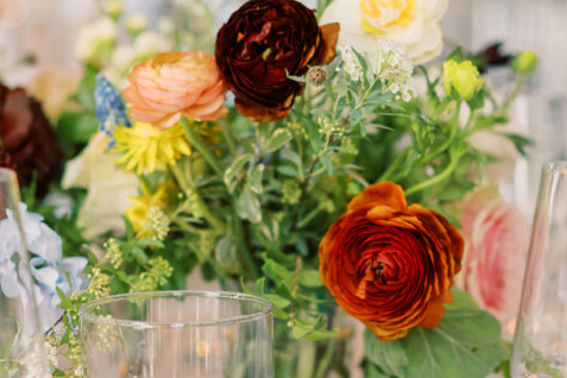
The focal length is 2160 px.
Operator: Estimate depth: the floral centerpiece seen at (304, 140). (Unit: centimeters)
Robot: About 108.8 centimeters from the camera.
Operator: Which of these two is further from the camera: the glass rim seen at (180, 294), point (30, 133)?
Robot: It's point (30, 133).
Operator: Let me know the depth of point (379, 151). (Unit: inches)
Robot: Depth: 45.2 inches.
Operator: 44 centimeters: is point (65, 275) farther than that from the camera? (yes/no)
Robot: Yes
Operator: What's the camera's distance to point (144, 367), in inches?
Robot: The depth is 36.9 inches.
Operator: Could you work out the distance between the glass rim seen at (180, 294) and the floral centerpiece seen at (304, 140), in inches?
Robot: The distance is about 5.7 inches.
